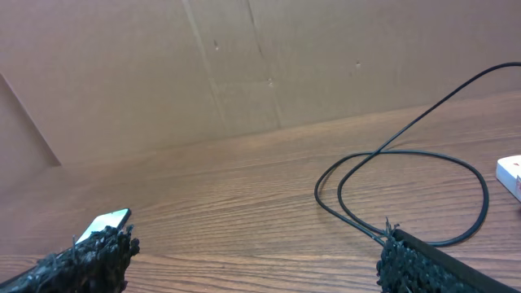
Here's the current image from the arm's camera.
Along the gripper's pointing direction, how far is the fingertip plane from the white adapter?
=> In the pointing direction, the distance still to close between the jaws and the white adapter is 19.3 centimetres.
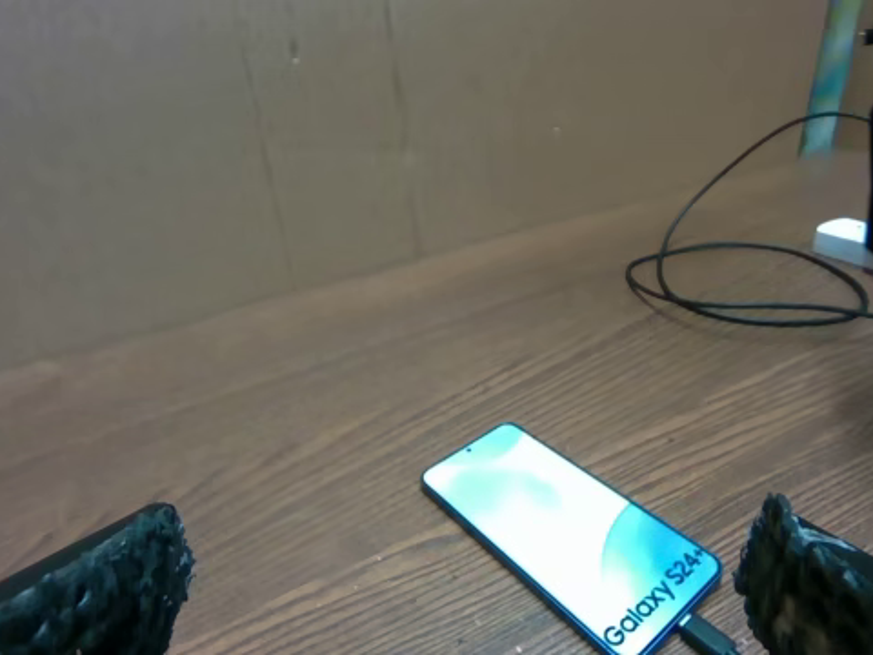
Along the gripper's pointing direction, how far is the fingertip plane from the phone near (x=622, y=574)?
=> In the pointing direction, the distance still to close between the jaws and the phone is 12.9 centimetres.
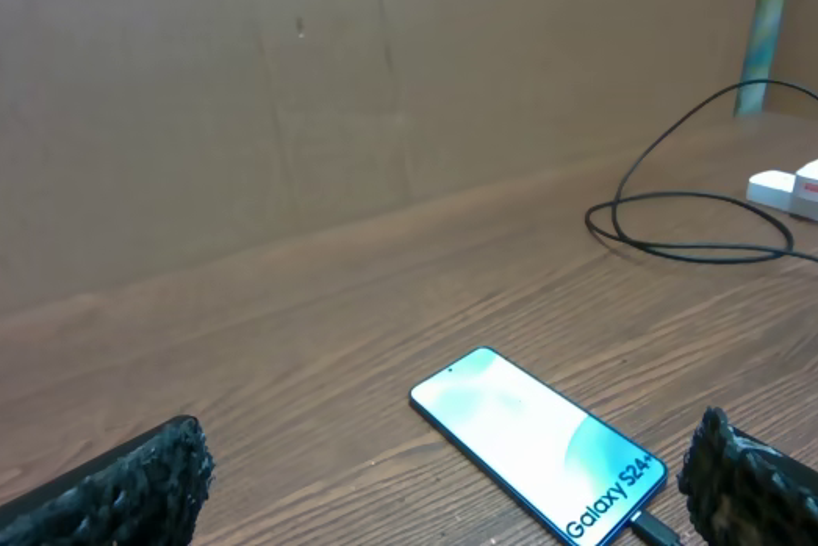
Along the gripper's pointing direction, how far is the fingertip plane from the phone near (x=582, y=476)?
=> In the pointing direction, the distance still to close between the jaws and the phone is 12.9 centimetres.
